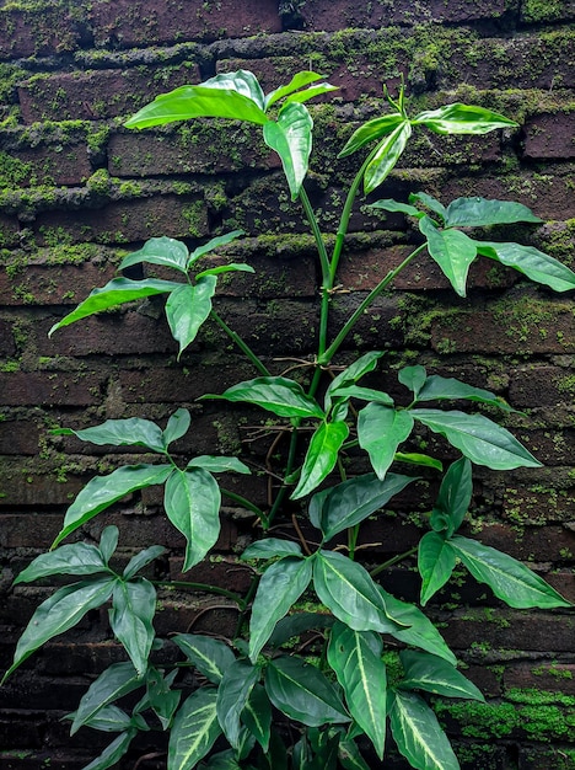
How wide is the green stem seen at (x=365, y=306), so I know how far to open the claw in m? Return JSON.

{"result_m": 0.008}

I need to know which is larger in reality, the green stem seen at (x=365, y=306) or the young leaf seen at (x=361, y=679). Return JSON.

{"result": "green stem"}

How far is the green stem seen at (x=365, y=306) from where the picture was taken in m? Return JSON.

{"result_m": 1.036}

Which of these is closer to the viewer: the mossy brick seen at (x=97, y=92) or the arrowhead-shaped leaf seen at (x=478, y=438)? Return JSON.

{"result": "arrowhead-shaped leaf"}

